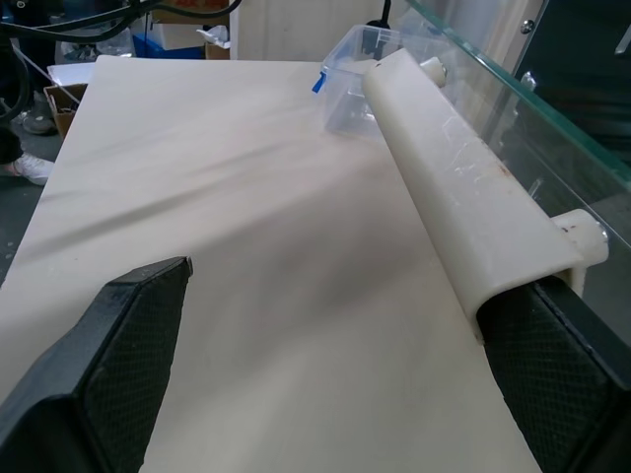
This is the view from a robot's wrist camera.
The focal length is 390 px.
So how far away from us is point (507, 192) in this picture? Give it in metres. around 0.09 metres
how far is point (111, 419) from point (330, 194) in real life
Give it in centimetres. around 28 centimetres
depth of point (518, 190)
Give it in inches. around 3 inches
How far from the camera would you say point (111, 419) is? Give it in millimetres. around 62 millimetres
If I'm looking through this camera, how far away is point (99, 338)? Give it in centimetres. around 6 centimetres
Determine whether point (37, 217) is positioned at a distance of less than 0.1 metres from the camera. no
